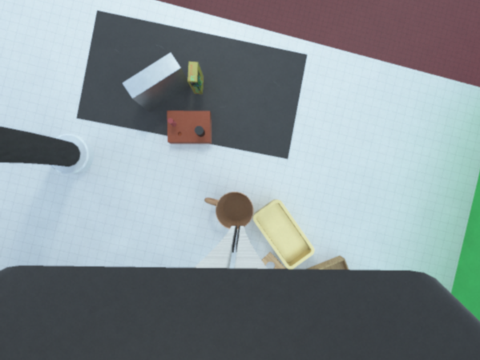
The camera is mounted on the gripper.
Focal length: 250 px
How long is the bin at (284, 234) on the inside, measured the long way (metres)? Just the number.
0.14
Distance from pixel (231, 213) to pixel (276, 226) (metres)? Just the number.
0.11
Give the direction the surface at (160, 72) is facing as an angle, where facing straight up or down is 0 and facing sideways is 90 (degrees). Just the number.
0
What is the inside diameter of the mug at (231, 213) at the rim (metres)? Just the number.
0.07
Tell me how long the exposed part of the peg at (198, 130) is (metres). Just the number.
0.02
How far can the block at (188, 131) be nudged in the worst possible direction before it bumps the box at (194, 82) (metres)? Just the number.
0.05
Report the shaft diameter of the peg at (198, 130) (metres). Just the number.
0.02
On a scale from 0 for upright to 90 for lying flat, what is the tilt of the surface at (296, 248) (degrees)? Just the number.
90
